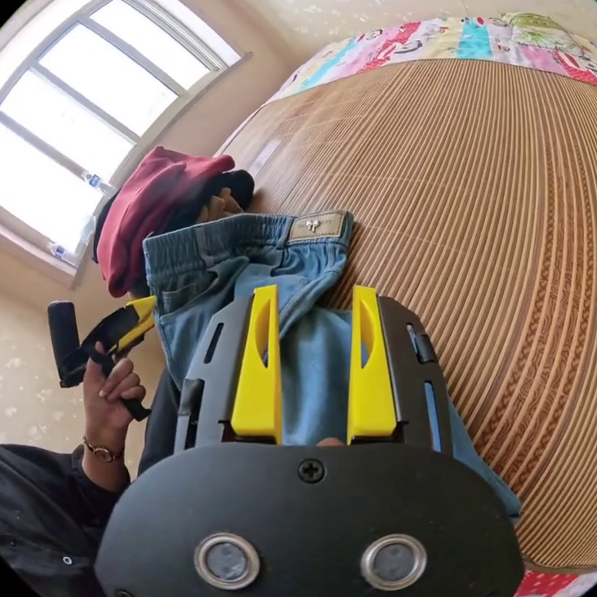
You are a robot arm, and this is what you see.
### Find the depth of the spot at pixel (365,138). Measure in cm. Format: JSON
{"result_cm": 33.5}

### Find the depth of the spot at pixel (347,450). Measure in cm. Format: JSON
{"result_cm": 4.8}

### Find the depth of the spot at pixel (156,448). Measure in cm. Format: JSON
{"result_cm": 32.9}

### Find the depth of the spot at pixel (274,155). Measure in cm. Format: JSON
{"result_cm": 51.5}

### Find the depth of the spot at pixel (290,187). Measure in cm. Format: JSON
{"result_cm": 40.5}

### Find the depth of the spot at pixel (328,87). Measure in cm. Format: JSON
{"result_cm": 55.2}

